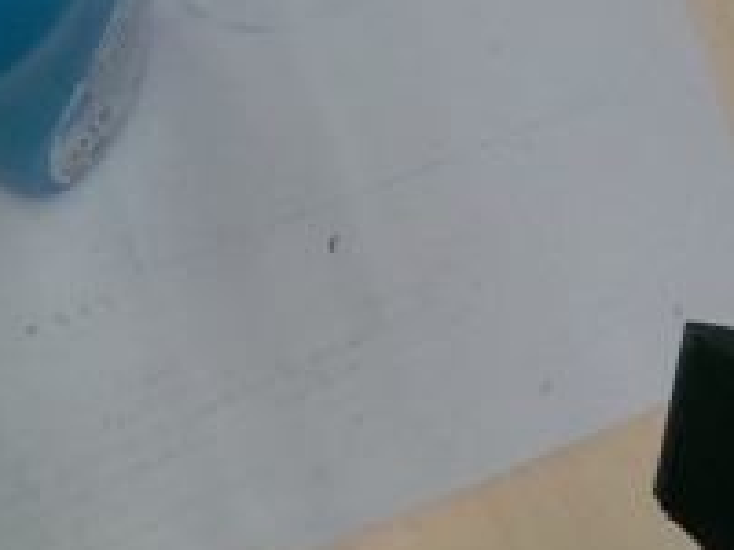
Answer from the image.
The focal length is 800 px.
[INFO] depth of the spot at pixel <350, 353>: 12.2 inches
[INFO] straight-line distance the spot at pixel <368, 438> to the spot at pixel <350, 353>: 1.3 inches
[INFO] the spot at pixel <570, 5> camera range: 13.7 inches
